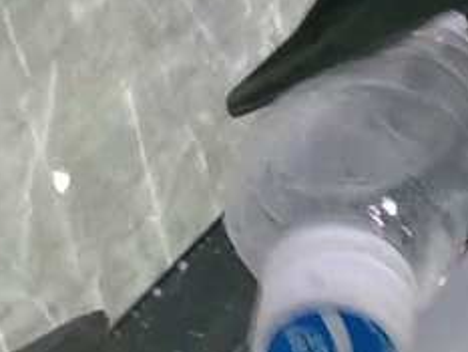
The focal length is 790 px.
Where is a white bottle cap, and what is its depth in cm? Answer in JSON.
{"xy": [334, 328], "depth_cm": 14.0}
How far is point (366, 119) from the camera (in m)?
0.180
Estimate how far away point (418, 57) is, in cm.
20.0
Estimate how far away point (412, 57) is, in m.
0.199
